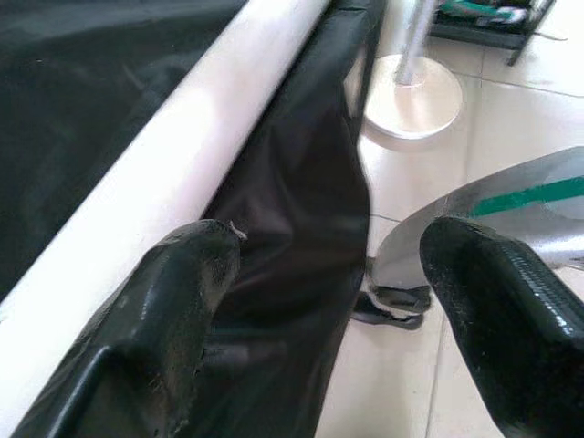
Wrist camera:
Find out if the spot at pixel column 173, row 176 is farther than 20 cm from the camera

No.

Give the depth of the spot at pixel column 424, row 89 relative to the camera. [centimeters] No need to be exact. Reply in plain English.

Somewhere near 95 cm.

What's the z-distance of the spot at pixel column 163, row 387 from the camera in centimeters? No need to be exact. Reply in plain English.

6 cm, roughly.

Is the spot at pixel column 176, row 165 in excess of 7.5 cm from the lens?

Yes.

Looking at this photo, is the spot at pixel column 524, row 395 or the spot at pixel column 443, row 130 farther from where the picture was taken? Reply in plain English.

the spot at pixel column 443, row 130

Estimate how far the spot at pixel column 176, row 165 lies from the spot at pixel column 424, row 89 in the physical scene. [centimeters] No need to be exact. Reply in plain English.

Estimated: 93 cm.

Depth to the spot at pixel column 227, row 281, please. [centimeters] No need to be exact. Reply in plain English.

10 cm, roughly.

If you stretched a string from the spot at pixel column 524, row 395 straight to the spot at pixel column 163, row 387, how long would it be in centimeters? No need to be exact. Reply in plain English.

About 6 cm.

